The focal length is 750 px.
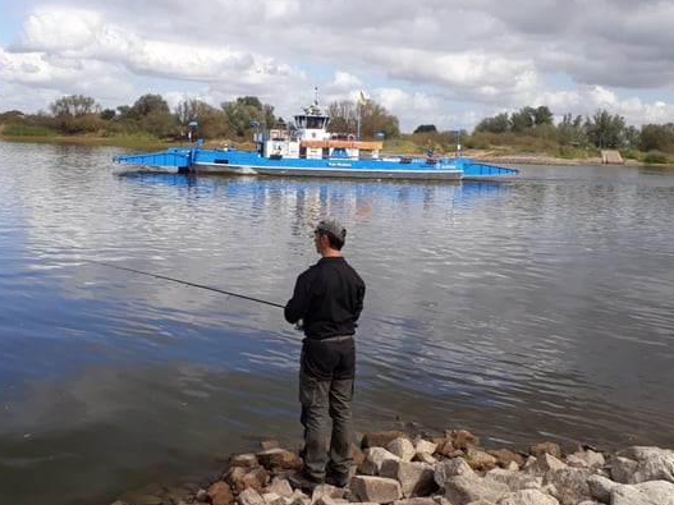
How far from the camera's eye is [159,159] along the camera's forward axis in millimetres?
55843

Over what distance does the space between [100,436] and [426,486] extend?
361cm

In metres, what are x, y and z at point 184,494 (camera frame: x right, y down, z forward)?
(-1.44, 2.29, 7.01)

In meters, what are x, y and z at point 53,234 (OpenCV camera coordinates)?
(-8.40, -0.53, 21.61)

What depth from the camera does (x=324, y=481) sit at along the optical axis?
23.0 ft

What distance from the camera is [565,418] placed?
9.80 m

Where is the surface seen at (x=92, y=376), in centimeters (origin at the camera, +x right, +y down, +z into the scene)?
(-327, 166, 982)

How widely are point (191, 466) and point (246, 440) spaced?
854mm

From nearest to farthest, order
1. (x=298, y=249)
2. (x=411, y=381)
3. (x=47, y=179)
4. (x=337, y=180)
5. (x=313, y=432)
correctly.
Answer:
(x=313, y=432) → (x=411, y=381) → (x=298, y=249) → (x=47, y=179) → (x=337, y=180)

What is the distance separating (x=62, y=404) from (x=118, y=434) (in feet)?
3.73

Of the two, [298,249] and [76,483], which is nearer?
[76,483]

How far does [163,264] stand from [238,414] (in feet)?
32.4

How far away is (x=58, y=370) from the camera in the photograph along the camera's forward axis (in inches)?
392

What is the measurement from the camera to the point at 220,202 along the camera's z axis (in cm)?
3656

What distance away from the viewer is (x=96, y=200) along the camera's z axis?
108 ft

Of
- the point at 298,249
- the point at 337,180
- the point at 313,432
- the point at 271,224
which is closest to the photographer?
the point at 313,432

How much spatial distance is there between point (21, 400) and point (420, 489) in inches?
196

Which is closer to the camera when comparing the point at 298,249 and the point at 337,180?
the point at 298,249

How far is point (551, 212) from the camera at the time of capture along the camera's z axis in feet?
126

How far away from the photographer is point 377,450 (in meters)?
7.44

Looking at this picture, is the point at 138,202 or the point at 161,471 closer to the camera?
the point at 161,471

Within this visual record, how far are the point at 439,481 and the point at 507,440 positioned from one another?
2.49m

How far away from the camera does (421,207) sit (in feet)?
130
